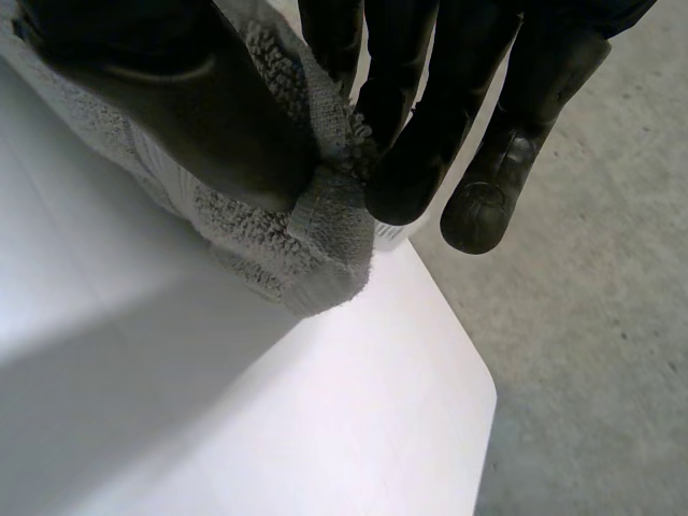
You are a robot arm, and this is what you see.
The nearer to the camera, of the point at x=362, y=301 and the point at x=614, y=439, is the point at x=362, y=301.
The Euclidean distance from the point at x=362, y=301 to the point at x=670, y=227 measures 44.2 centimetres.
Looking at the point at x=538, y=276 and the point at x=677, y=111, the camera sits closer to the point at x=677, y=111.
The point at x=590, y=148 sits 59.5 centimetres from the camera.
